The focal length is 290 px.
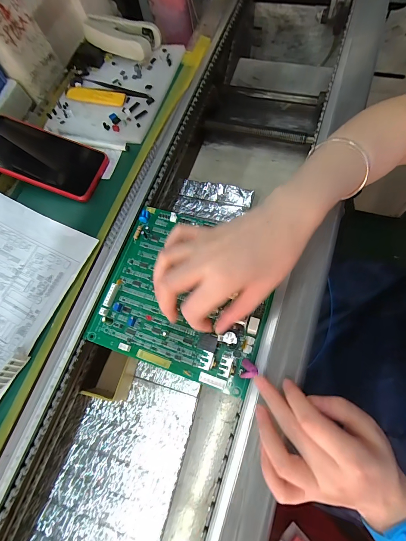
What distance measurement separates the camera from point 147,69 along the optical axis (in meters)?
0.429

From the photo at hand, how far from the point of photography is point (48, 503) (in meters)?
0.353

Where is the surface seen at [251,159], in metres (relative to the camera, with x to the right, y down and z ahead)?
(0.086, -0.195, 0.506)

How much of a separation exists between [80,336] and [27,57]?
1.322 feet

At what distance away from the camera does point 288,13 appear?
1.882 feet

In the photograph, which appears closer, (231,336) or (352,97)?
(231,336)

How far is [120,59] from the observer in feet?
1.443

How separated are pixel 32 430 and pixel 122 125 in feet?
1.259

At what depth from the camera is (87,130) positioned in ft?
1.350

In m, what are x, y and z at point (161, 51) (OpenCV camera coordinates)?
(-0.062, -0.331, 0.435)

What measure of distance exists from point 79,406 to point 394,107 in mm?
505

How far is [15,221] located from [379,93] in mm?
768

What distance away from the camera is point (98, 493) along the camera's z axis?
1.149 ft

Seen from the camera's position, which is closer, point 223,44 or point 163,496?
point 163,496

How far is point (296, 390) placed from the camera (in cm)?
23.0

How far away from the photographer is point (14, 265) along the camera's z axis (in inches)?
13.66

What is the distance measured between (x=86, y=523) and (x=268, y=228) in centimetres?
40.0

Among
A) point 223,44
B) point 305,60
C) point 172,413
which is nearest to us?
point 172,413

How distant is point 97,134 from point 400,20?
1.963 feet

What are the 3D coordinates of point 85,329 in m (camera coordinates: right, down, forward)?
(-0.133, 0.067, 0.328)

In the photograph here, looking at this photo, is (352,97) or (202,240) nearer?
(202,240)

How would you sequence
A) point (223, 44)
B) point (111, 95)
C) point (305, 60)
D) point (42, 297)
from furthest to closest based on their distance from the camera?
point (305, 60) → point (223, 44) → point (111, 95) → point (42, 297)

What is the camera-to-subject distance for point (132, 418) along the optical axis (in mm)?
376
